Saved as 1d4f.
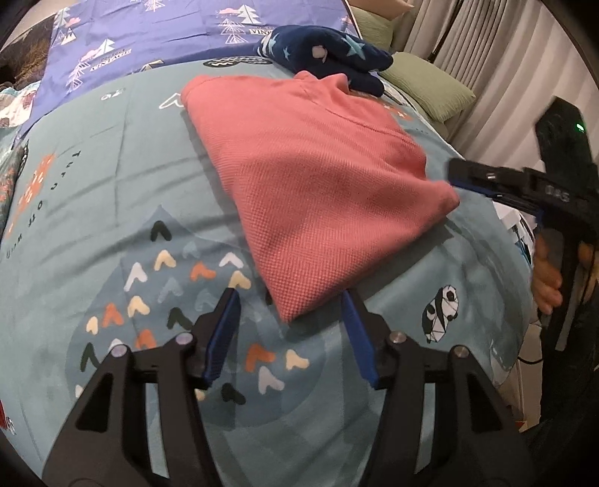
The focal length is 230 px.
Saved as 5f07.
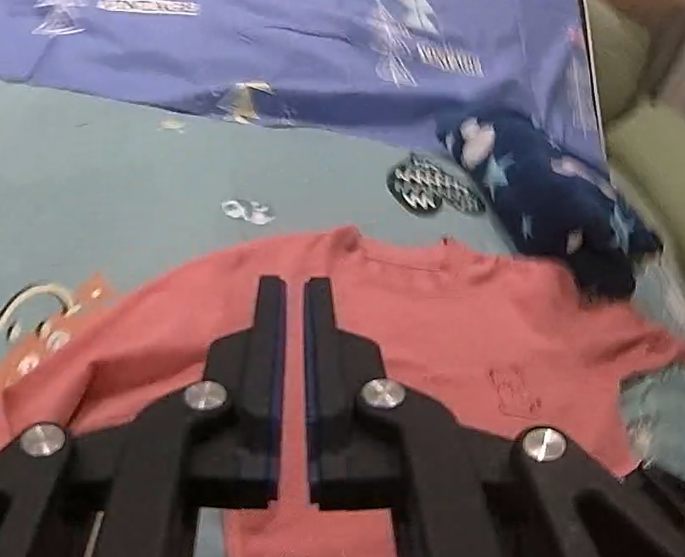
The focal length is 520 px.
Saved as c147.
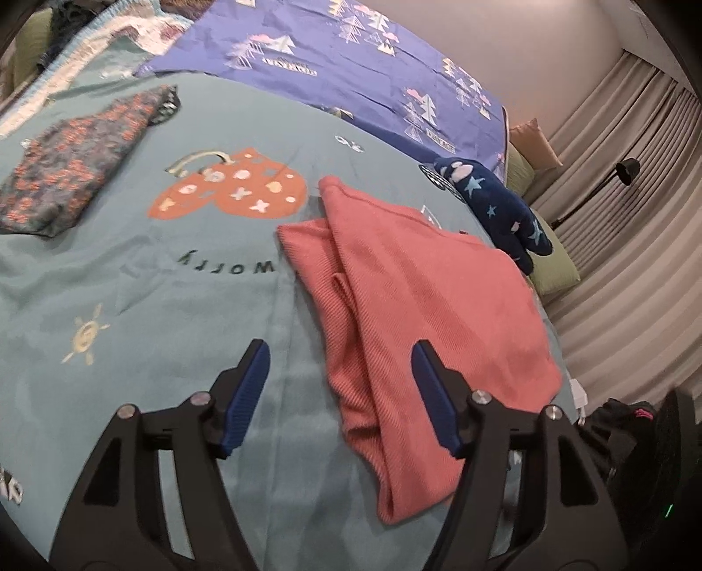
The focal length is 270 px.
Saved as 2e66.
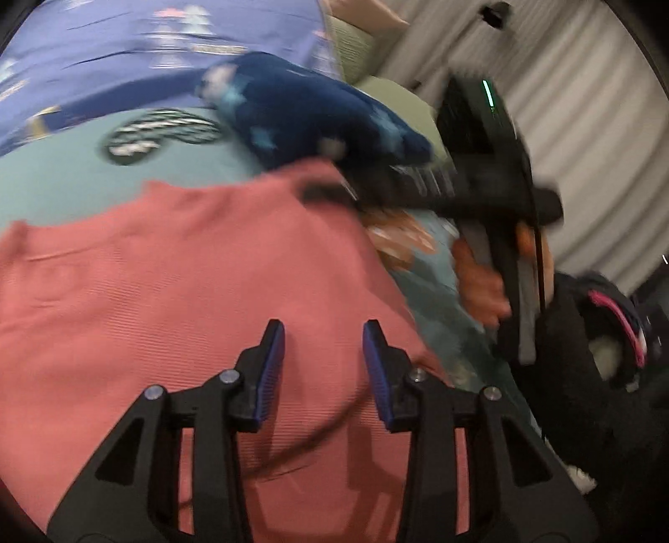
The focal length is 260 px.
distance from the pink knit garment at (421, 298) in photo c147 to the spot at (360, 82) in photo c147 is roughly 32.1 inches
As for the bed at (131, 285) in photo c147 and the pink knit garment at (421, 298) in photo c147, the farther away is the pink knit garment.
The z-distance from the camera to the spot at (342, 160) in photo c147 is 12.6 inches.
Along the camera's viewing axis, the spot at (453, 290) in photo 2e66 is 10.6 inches out.
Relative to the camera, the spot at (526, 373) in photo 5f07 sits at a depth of 17.7 inches.
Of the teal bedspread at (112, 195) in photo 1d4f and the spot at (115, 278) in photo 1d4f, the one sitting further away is the teal bedspread at (112, 195) in photo 1d4f.
